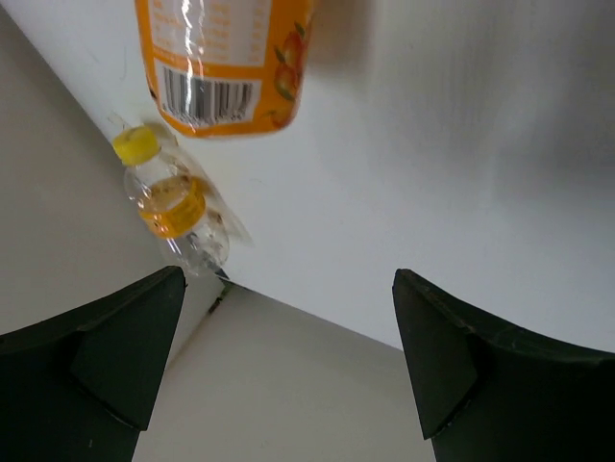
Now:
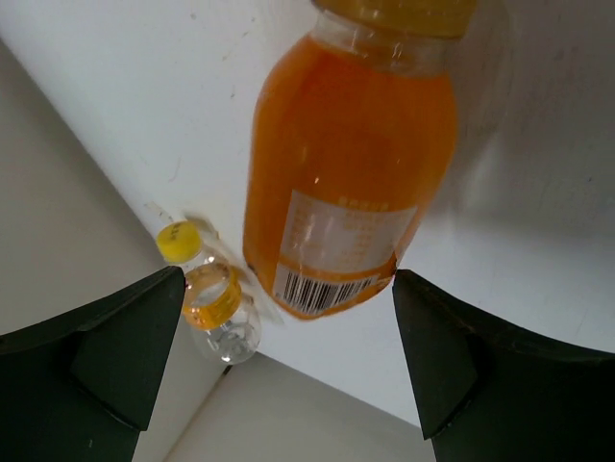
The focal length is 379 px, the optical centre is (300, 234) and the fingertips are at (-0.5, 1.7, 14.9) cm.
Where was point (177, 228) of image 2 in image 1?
[133, 132]
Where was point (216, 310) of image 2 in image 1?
[175, 217]
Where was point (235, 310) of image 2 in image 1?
[197, 220]
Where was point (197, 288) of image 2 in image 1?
[160, 199]
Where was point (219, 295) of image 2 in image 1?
[178, 203]
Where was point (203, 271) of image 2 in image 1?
[168, 186]
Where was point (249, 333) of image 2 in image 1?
[217, 251]
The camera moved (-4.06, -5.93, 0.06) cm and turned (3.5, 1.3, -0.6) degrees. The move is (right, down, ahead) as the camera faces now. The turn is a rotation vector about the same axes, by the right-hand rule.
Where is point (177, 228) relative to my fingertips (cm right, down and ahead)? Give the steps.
Same point in image 1: (133, 132)
Lens distortion: small
Without the rotation = (133, 132) rotated by (-3.5, -1.3, 0.6) degrees = (126, 154)
Disparity in y = 154 − 228 = -74 px
Pixels from centre = 154 − 234 = -80 px
Depth = (focal length × move down − pixels from centre × move ahead) / disparity = (379 × (-5.93) − (-80) × 0.06) / (-74) = (-2247.47 − (-4.8)) / (-74) = -2242.67 / (-74) = 30.3 cm
Right of the camera = (x − centre x) × depth / focal length = (177 − 300) × 30.3 / 379 = -9.8 cm
Down from the camera = (y − centre y) × depth / focal length = (228 − 234) × 30.3 / 379 = -0.5 cm
Offset = (right, down, depth) − fingertips = (-9.8, -0.5, 30.3) − (-0.5, 1.7, 14.9) = (-9.3, -2.2, 15.4) cm
Between the fingers? no
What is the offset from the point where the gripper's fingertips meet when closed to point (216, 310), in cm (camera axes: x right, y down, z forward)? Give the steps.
Same point in image 1: (175, 217)
Lens distortion: small
Without the rotation = (175, 217) rotated by (-3.5, -1.3, 0.6) degrees = (166, 239)
Disparity in y = 239 − 310 = -71 px
Pixels from centre = 239 − 234 = 5 px
Depth = (focal length × move down − pixels from centre × move ahead) / disparity = (379 × (-5.93) − 5 × 0.06) / (-71) = (-2247.47 − 0.3) / (-71) = -2247.77 / (-71) = 31.7 cm
Right of the camera = (x − centre x) × depth / focal length = (216 − 300) × 31.7 / 379 = -7.0 cm
Down from the camera = (y − centre y) × depth / focal length = (310 − 234) × 31.7 / 379 = 6.4 cm
Offset = (right, down, depth) − fingertips = (-7.0, 6.4, 31.7) − (-0.5, 1.7, 14.9) = (-6.5, 4.7, 16.8) cm
Between the fingers? no
